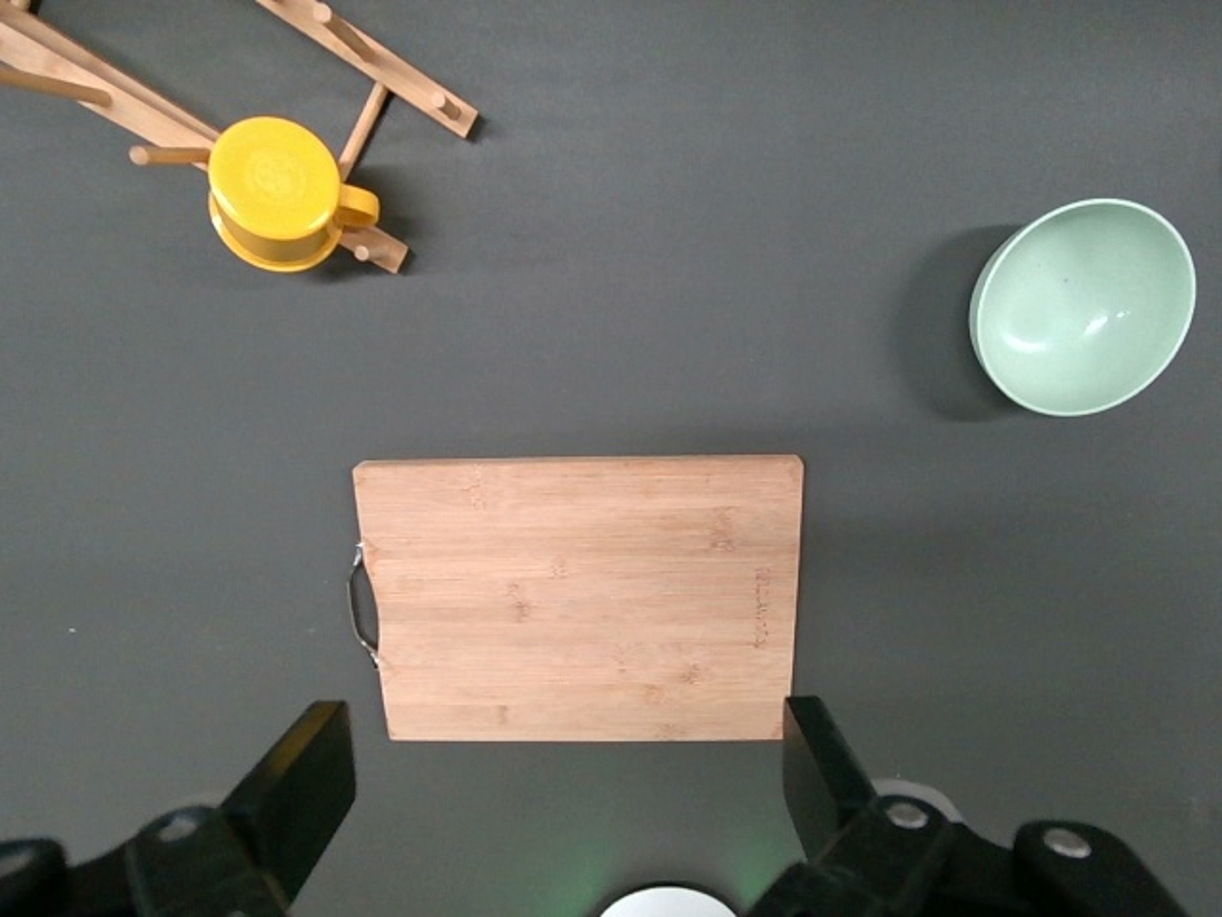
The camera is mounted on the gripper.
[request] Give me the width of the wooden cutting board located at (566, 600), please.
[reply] 32.5 cm
